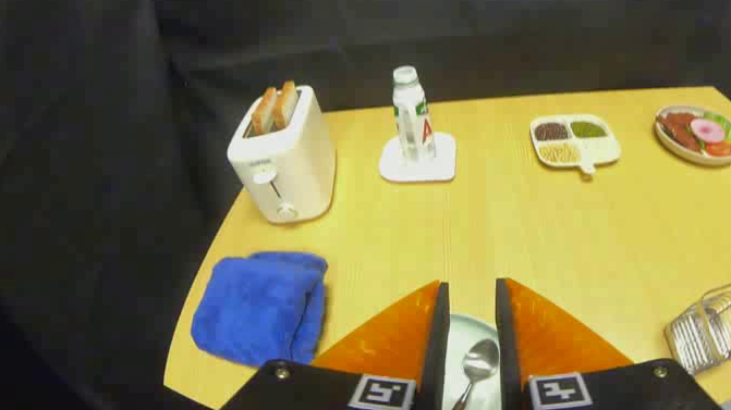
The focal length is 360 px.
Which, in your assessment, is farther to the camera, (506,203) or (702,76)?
(702,76)

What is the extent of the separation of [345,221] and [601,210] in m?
0.384

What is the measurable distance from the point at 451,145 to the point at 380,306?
0.363 m

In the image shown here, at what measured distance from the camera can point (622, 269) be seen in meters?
0.359

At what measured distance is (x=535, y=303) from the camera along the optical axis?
120 mm

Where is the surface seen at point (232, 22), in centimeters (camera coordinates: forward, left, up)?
(67.0, 33.6, 43.4)

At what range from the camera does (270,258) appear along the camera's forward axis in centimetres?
48.3

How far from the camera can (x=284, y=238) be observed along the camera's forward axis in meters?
0.547

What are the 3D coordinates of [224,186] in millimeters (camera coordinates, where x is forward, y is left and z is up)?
(1001, 420, 43)

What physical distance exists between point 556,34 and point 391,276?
638 millimetres

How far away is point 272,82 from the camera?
0.788 meters

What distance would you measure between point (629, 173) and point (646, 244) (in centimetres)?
17.1

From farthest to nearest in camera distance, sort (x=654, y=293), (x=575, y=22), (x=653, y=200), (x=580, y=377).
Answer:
1. (x=575, y=22)
2. (x=653, y=200)
3. (x=654, y=293)
4. (x=580, y=377)

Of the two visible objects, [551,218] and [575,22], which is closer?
[551,218]

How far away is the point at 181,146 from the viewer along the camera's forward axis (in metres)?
0.855

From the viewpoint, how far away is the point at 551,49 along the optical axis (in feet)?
2.022

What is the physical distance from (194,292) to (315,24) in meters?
0.615

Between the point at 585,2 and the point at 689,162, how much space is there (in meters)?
0.437

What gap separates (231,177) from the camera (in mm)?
992

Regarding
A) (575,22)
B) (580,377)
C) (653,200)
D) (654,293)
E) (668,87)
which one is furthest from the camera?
(668,87)

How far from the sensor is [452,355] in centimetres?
34.9

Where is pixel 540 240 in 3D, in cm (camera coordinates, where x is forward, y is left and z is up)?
(43.5, -22.8, -6.2)

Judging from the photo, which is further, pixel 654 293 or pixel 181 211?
pixel 181 211
